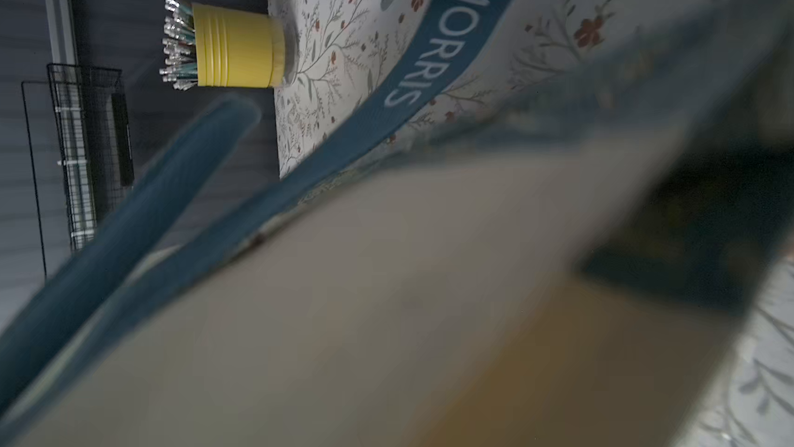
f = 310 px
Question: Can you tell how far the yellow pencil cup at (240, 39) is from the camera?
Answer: Estimated at 47.3cm.

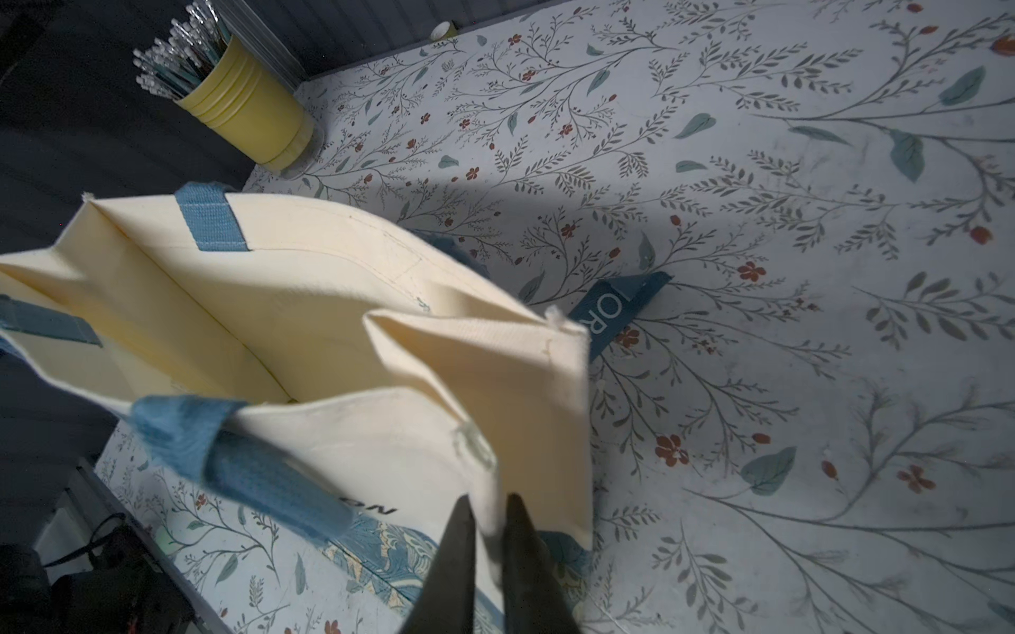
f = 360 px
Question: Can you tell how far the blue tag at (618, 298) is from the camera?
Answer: Estimated at 27.4cm.

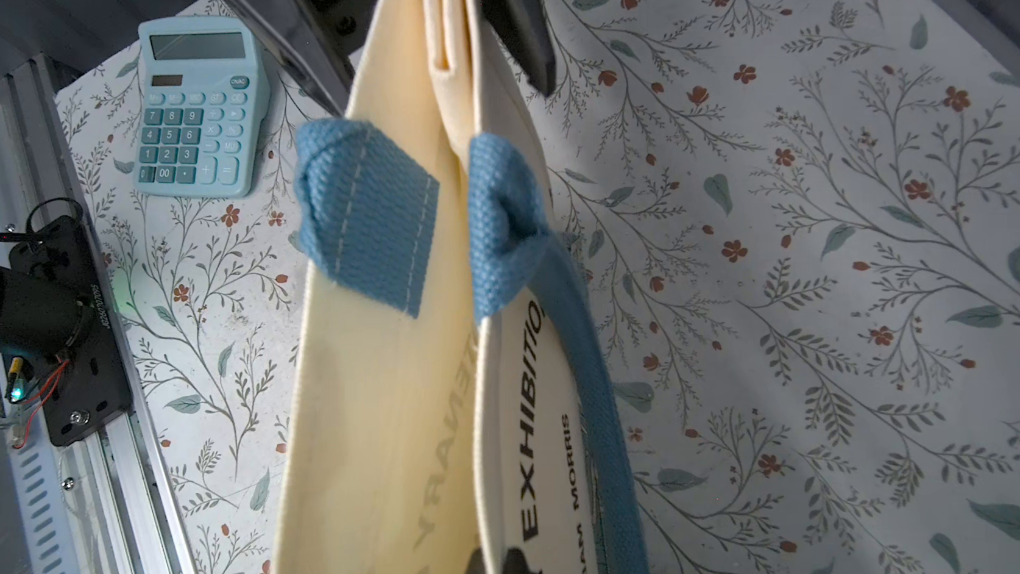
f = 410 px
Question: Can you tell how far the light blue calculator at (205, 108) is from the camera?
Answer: Estimated at 37.1cm.

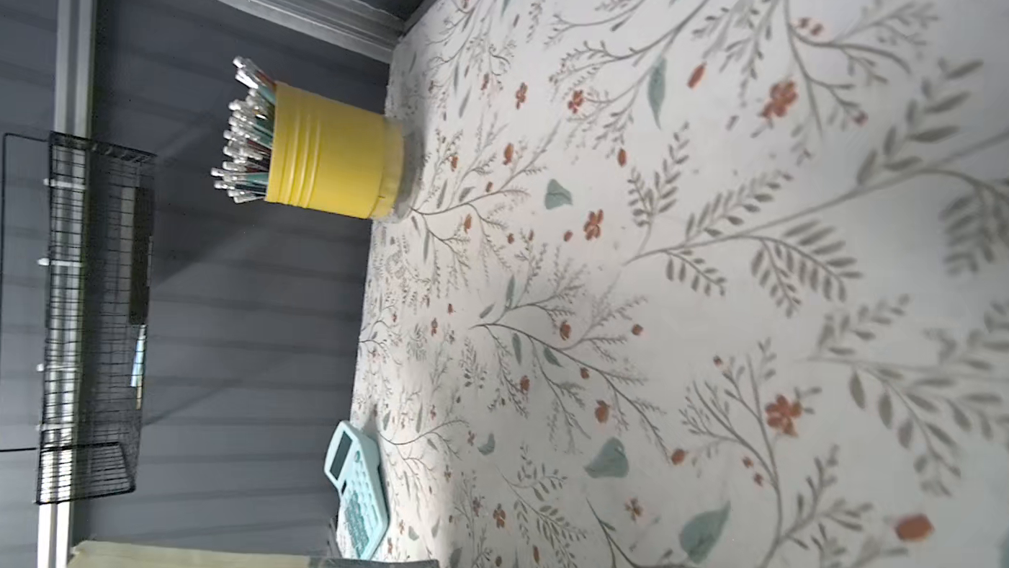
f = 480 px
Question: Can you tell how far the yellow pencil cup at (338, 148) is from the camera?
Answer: Estimated at 49.3cm.

